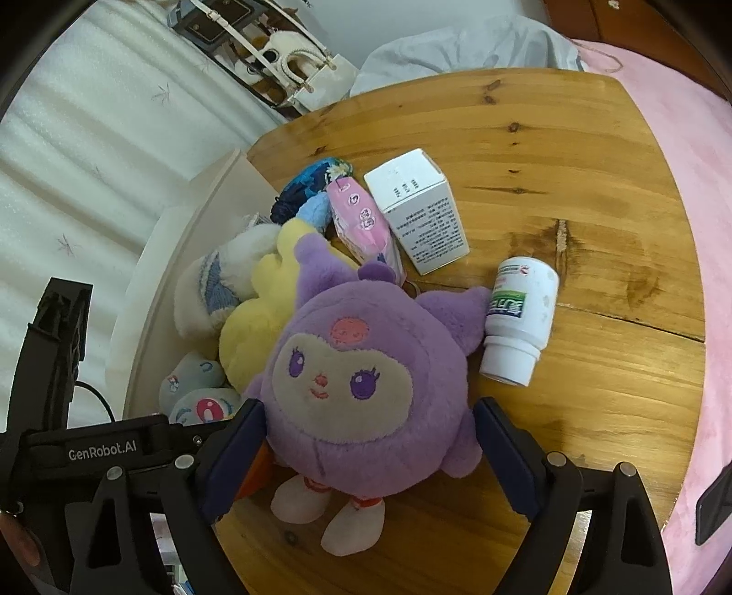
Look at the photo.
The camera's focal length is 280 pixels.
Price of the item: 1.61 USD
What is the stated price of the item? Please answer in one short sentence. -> The stated price is 1.61 USD.
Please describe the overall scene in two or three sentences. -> A black gripper is positioned around a plush toy with a pale face on a wooden surface. Nearby are a white box with printed text, a white bottle, a pink packet and several other soft toys. A pale curtain hangs on the left, and pink fabric is visible on the right.
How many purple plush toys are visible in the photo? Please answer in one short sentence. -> There is one purple plush toy.
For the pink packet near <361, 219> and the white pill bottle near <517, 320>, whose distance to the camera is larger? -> The pink packet is the more distant one.
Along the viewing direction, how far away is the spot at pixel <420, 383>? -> 0.090 m from the camera.
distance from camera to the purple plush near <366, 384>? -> The depth is 0.091 m.
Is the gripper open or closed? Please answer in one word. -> Open
